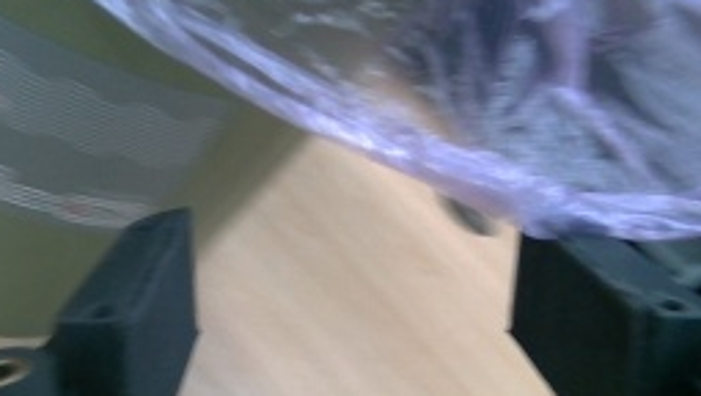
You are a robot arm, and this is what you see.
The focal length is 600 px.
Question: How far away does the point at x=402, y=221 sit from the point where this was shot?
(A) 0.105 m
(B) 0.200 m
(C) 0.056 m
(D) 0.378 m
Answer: (D)

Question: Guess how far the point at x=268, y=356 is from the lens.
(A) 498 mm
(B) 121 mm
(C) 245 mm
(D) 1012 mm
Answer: (C)

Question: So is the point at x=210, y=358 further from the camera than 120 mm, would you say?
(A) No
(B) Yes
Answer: (B)

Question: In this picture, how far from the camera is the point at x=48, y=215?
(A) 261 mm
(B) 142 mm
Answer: (B)

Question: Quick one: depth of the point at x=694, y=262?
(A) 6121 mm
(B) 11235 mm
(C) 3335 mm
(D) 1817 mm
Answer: (D)

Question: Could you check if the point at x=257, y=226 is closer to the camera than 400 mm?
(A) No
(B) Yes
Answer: (B)

